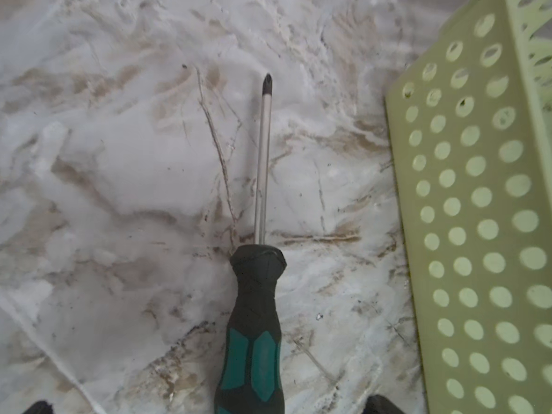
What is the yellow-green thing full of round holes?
A plastic basket.
Which is farther from the spot the photo was taken from, the surface at (387, 7) or the surface at (30, 268)?
The surface at (387, 7).
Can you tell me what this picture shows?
A screwdriver with a black and teal handle lies on a marble-patterned surface beside a yellow-green plastic basket with round holes.
How far off is the surface at (48, 165) from whoever took this picture (millimeters)? A rough figure will do.
Roughly 145 millimeters.
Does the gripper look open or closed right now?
It looks open.
